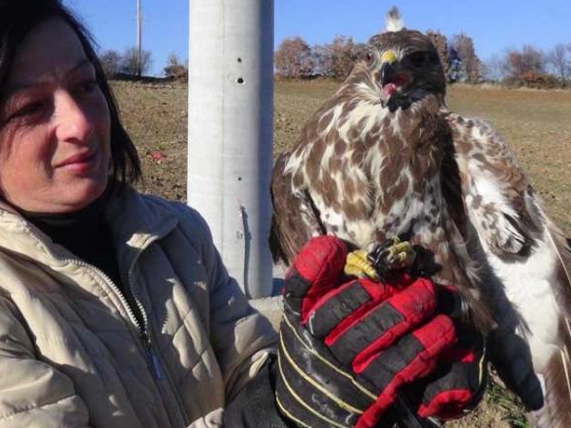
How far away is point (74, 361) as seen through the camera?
150cm

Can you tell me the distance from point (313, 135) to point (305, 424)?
68.7 inches

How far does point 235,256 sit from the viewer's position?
498 cm

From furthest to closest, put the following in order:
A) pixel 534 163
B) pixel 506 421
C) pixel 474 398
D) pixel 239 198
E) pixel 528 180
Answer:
pixel 534 163
pixel 239 198
pixel 506 421
pixel 528 180
pixel 474 398

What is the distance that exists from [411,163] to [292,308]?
117cm

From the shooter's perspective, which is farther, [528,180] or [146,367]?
[528,180]

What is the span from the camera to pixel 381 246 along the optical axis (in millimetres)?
2387

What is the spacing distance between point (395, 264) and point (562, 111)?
31.5 m

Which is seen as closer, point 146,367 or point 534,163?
point 146,367

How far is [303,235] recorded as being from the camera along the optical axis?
3.04m

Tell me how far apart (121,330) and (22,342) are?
0.91ft

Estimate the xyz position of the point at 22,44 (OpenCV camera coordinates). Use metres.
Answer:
(-0.66, -0.42, 1.62)

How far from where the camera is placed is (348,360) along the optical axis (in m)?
1.75

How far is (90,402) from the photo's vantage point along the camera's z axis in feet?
4.97

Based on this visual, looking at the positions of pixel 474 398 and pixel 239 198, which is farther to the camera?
pixel 239 198

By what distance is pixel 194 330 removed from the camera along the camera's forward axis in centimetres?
186

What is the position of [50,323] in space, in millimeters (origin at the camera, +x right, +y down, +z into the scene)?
(-533, 249, 1492)

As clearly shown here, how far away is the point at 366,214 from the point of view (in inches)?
112

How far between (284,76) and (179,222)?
1038 cm

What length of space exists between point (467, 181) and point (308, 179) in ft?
2.24

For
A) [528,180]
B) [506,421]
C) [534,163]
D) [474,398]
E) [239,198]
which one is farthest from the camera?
[534,163]

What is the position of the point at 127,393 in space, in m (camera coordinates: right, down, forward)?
(-0.39, 0.44, 1.62)

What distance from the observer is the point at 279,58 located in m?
9.75
